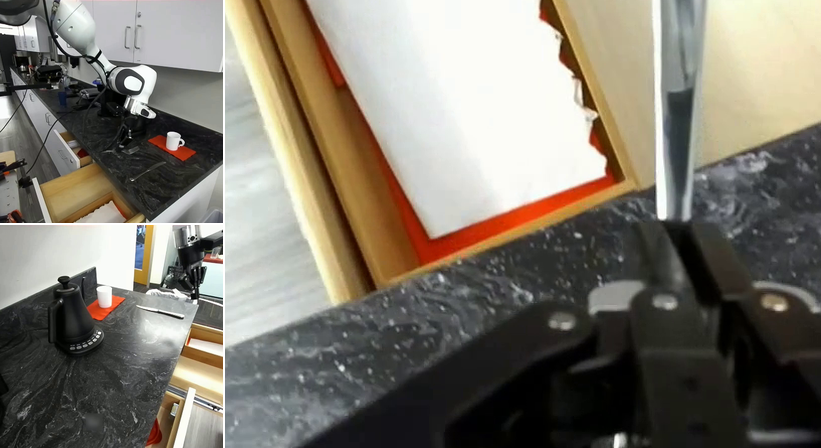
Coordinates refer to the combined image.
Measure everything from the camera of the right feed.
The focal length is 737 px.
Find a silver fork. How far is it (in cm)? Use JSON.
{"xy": [681, 27], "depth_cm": 16.5}
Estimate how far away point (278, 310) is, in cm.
121.3
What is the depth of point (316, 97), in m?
0.416
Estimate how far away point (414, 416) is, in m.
0.097
